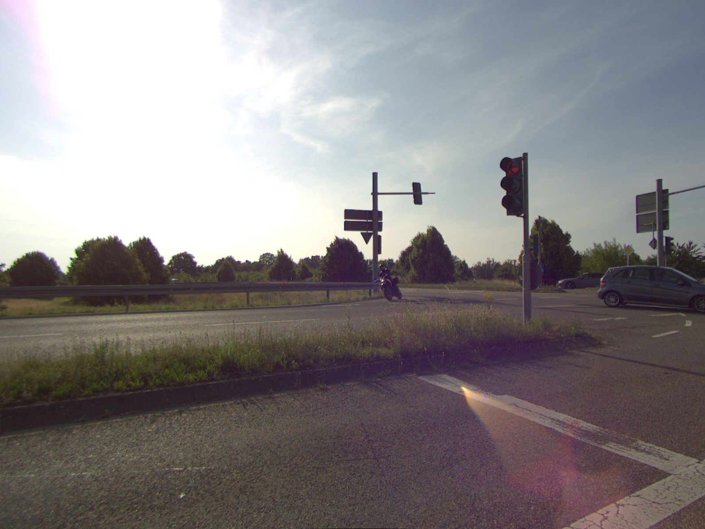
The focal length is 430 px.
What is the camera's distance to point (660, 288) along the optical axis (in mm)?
15725

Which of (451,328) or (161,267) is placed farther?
(161,267)

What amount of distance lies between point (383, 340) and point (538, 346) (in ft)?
9.50

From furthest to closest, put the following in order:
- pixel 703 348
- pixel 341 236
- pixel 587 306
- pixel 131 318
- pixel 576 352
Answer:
pixel 341 236 → pixel 587 306 → pixel 131 318 → pixel 703 348 → pixel 576 352

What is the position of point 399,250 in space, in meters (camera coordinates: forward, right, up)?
(72.09, 7.88, 2.27)

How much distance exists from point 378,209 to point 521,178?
61.3 ft

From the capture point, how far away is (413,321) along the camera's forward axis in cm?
708

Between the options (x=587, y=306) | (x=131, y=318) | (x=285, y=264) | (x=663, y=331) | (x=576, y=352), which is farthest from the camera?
(x=285, y=264)

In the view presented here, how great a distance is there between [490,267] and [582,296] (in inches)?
2077

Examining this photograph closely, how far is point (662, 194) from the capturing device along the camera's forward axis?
29240 mm

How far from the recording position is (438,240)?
5694 cm

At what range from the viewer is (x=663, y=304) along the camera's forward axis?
16466 millimetres

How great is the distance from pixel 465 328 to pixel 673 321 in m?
7.89

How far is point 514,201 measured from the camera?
866cm

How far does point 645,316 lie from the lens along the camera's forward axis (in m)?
12.7

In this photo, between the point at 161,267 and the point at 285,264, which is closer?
the point at 161,267

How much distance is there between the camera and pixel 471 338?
725cm

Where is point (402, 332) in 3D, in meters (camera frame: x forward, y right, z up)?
(7.08, 0.82, -1.06)

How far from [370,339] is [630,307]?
1235 centimetres

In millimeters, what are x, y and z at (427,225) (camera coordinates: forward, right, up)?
(58672, 10178, 5063)

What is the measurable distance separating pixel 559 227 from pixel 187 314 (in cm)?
4531

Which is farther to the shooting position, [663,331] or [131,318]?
[131,318]

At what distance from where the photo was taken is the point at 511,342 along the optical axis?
24.8 feet
